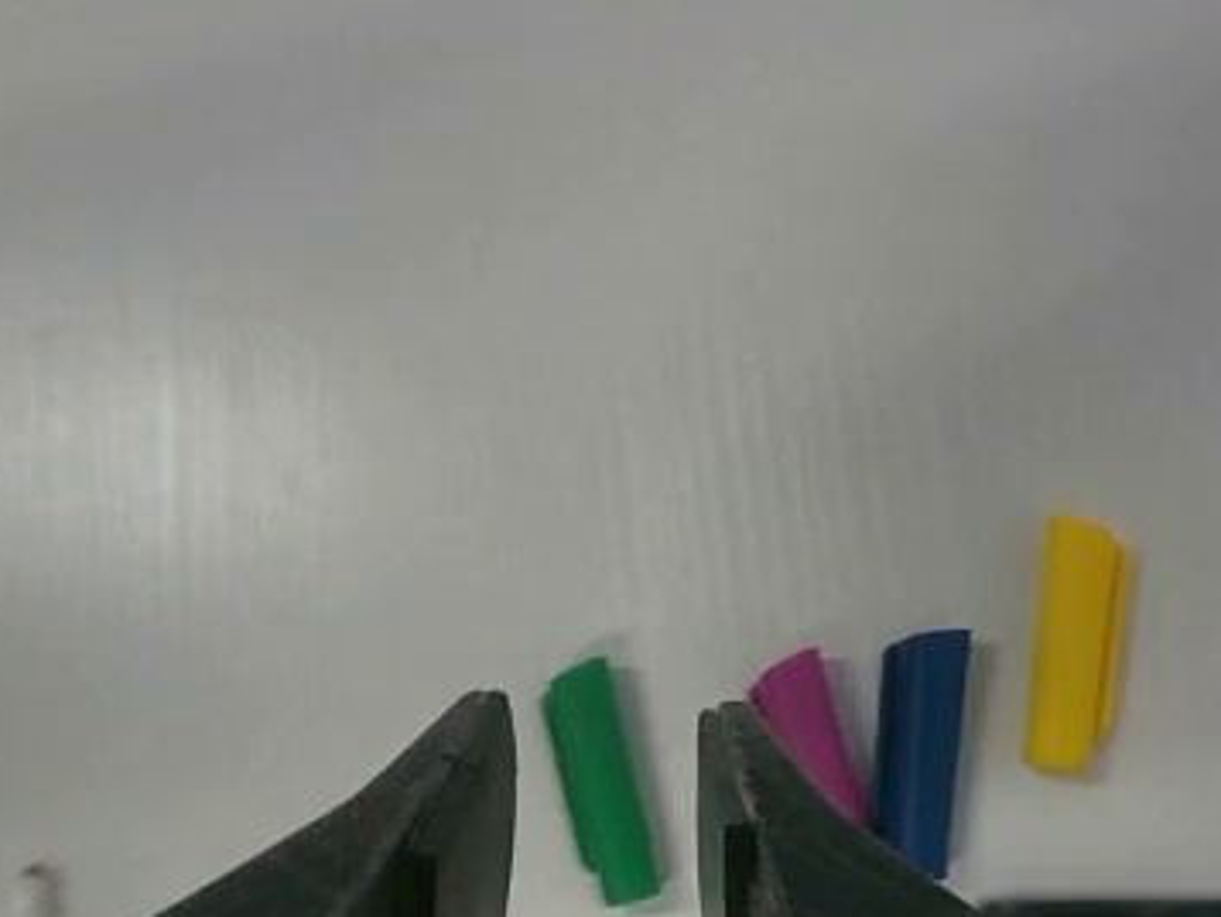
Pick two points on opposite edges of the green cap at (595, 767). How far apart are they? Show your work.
Real span ≈ 4.1 cm
Opposite edges: (571, 667), (629, 900)
Span in pixels = sqrt((629 - 571)^2 + (900 - 667)^2) = 240 px
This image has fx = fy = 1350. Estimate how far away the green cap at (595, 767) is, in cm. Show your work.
Depth = focal length * real span / span in pixels = 1350 * 4.1 / 240 = 23.1 cm
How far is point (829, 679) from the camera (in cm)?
23.3
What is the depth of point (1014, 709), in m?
0.23
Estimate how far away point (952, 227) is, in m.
0.24
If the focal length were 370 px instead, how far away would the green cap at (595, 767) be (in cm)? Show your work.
Depth = focal length * real span / span in pixels = 370 * 4.1 / 240 = 6.3 cm
